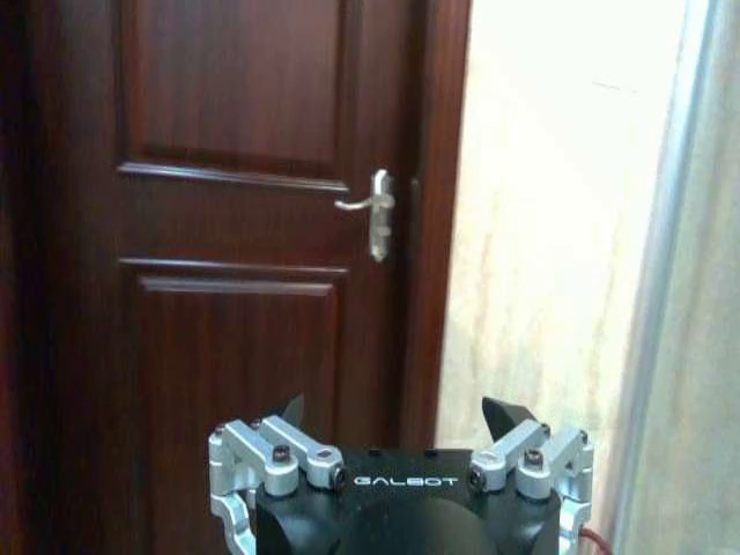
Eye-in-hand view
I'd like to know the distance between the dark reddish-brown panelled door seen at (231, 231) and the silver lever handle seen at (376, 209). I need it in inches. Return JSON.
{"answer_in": 13.1}
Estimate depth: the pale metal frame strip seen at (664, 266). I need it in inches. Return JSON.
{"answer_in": 36.9}
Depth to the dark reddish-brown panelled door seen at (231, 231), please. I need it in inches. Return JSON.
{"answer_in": 33.7}
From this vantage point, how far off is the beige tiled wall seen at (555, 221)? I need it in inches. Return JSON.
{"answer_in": 36.7}
